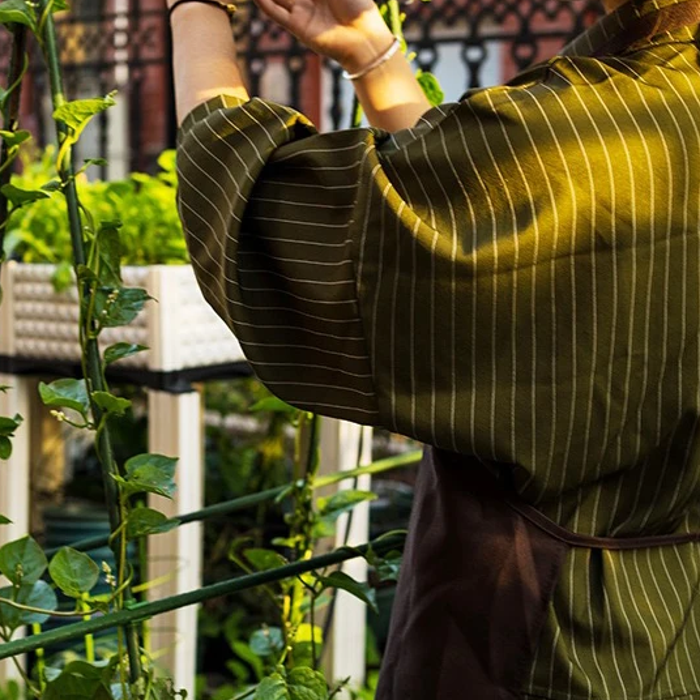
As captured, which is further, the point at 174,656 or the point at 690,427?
the point at 174,656

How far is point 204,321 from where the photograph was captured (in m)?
2.81

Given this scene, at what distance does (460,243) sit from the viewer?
45.0 inches

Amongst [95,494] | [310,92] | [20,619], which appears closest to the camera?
[20,619]

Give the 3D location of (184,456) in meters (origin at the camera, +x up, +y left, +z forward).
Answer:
(-0.21, 0.33, 2.77)

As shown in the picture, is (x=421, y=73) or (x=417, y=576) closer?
(x=417, y=576)

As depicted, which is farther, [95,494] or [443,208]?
[95,494]

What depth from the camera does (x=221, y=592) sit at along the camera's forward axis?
1479 millimetres

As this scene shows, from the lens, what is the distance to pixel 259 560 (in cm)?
177

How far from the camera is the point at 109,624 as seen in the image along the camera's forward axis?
1.38 m

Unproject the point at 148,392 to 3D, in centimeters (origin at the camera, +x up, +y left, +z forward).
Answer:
(-9, 41, 285)

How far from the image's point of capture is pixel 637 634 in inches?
48.9

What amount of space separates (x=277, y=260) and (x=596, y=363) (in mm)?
285

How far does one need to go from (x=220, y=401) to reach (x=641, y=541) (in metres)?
2.91

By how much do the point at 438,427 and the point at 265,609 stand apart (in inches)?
97.4

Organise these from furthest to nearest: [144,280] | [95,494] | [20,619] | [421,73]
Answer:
[95,494]
[144,280]
[421,73]
[20,619]

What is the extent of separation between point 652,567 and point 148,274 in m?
1.62

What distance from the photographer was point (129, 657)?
147 cm

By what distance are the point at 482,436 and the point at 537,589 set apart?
153 millimetres

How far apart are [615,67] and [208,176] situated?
363 mm

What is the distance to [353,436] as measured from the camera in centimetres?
297

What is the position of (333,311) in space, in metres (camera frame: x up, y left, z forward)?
(0.03, 0.01, 1.20)

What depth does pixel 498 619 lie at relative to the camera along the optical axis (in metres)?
1.23
